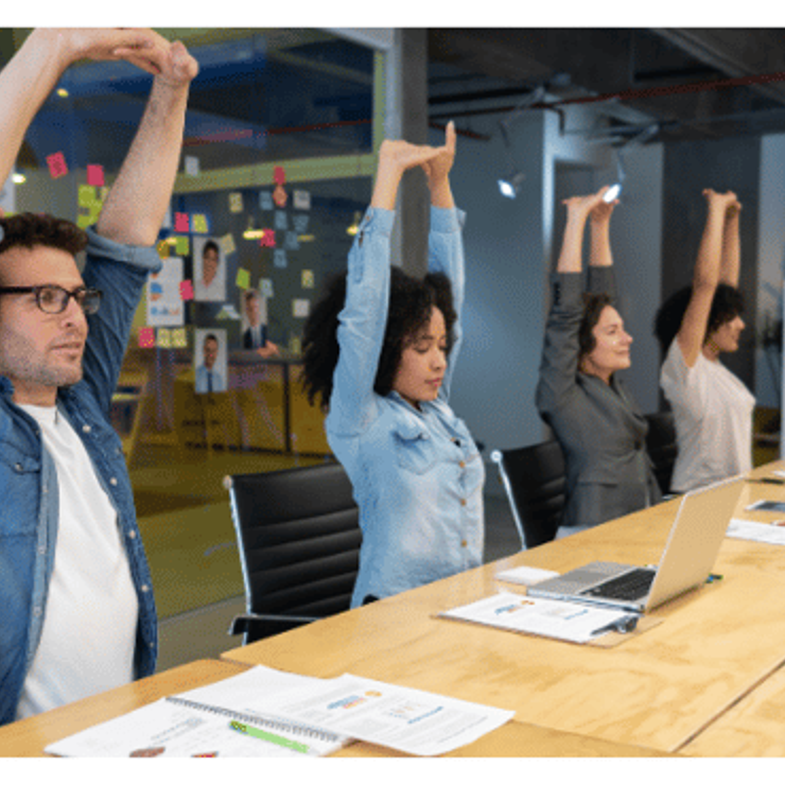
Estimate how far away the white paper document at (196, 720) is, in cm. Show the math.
Edge pixels: (46, 747), (342, 747)
Actual span parallel to the image plane: about 36.9 cm
Apparent span = 342 - 46 = 296 px
Focal length: about 1090 px
Depth = focal length * actual span / apparent span = 1090 * 36.9 / 296 = 135.9 cm
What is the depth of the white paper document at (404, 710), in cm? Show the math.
Edge pixels: (264, 708), (513, 713)
Actual span parallel to the image plane: about 33.0 cm
Apparent span = sqrt((513 - 264)^2 + (713 - 708)^2) = 249 px
Depth = focal length * actual span / apparent span = 1090 * 33.0 / 249 = 144.5 cm
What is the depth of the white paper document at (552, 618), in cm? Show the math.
Edge pixels: (455, 607), (628, 633)
Actual span parallel to the image plane: about 31.7 cm
Apparent span = sqrt((628 - 455)^2 + (633 - 607)^2) = 175 px
Depth = focal length * actual span / apparent span = 1090 * 31.7 / 175 = 197.4 cm
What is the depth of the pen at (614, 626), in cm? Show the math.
Edge pixels: (593, 632), (638, 621)
Actual span parallel to the image plane: about 8.2 cm
Apparent span = sqrt((638 - 593)^2 + (632 - 621)^2) = 46 px
Depth = focal length * actual span / apparent span = 1090 * 8.2 / 46 = 194.3 cm
